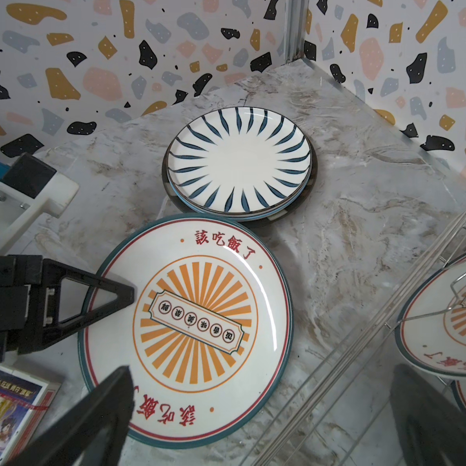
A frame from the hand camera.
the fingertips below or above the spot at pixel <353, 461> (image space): above
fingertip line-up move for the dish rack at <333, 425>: 3 inches right / 7 inches down
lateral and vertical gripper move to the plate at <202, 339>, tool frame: 2 inches left / 5 inches down
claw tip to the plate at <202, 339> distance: 8 inches
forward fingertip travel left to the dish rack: 3 inches
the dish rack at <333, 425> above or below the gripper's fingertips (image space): below
